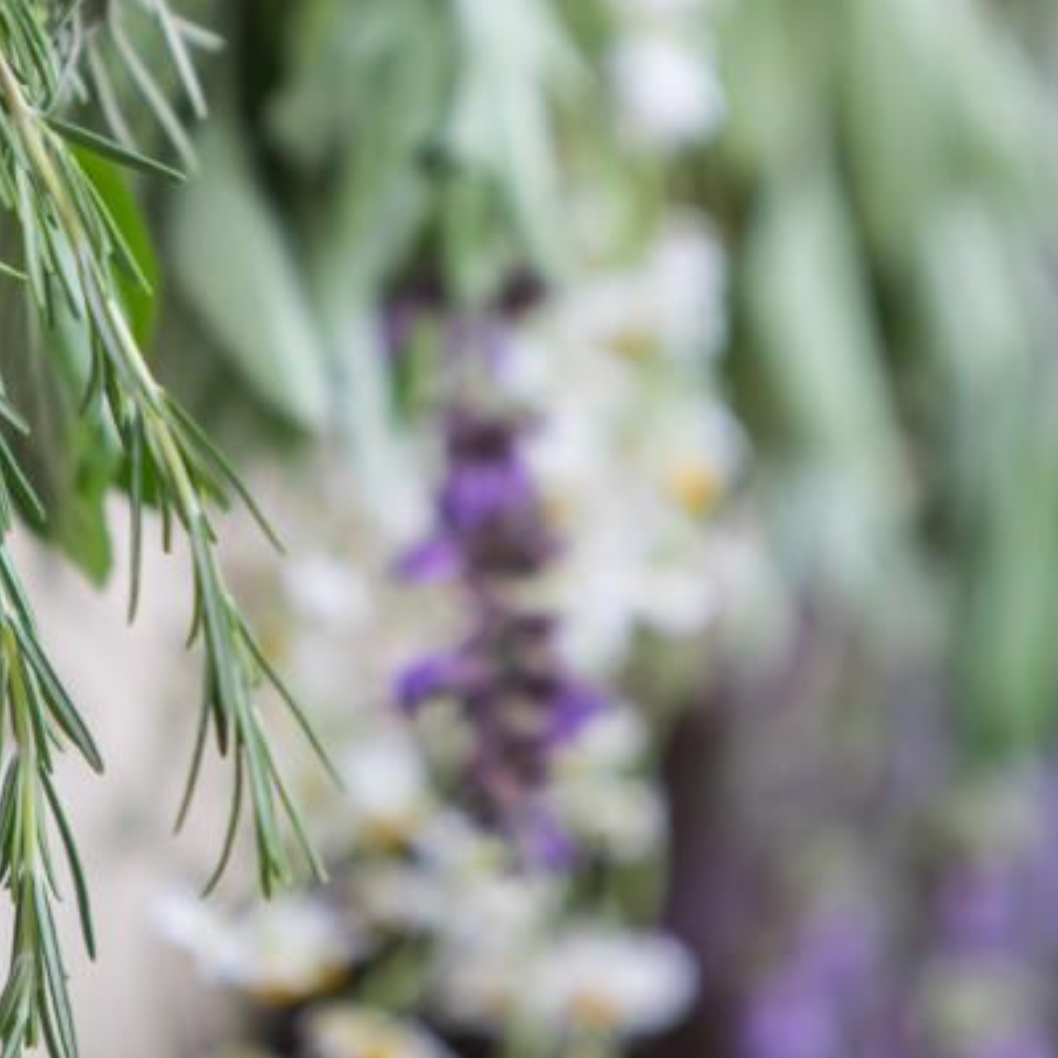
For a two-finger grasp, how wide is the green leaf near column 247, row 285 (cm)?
~1.7 cm
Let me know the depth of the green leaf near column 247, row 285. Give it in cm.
~52.6 cm
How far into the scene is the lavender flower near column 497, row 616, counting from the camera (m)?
~0.559 m
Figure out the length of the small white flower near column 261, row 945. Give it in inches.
~1.2 in
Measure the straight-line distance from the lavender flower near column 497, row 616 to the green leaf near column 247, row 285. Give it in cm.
~7.1 cm
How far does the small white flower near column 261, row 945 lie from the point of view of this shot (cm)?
~54.2 cm
